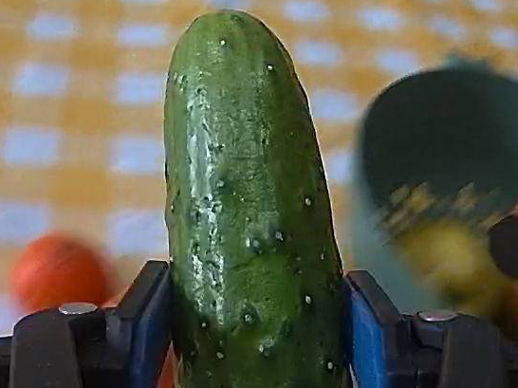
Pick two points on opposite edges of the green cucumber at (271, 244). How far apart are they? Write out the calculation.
Actual size ≈ 3.4 cm
Edge pixels: (170, 249), (336, 242)
Size in pixels = √((336 − 170)² + (249 − 242)²) = 166 px
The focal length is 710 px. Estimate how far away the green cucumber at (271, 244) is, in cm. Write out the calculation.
Depth = focal length × actual size / size in pixels = 710 × 3.4 / 166 = 14.5 cm
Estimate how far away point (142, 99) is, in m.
0.426
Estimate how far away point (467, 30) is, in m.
0.574
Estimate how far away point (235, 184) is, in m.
0.141
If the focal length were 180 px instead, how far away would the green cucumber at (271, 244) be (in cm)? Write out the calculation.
Depth = focal length × actual size / size in pixels = 180 × 3.4 / 166 = 3.7 cm
